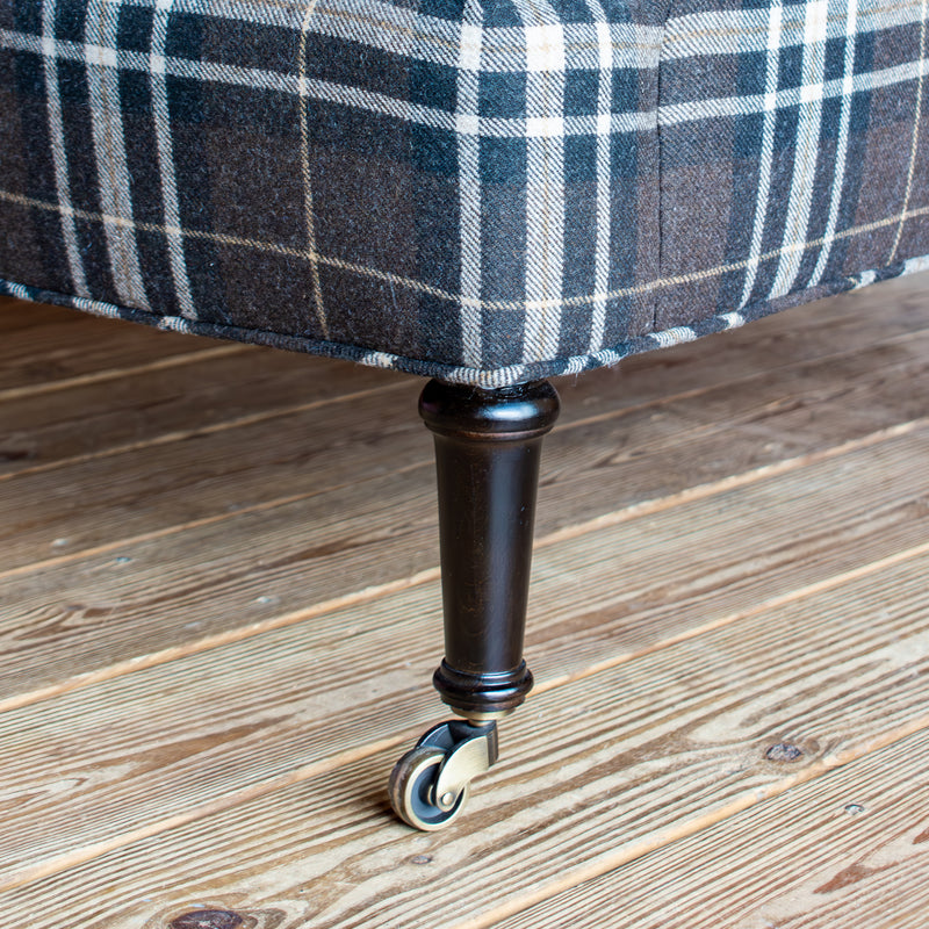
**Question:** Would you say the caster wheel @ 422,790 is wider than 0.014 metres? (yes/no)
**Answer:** yes

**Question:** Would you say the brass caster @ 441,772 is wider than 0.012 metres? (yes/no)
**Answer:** yes

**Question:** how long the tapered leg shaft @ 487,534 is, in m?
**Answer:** 0.121 metres

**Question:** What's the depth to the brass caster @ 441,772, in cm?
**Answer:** 68.5 centimetres

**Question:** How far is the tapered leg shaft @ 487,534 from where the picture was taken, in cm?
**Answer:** 66.7 centimetres

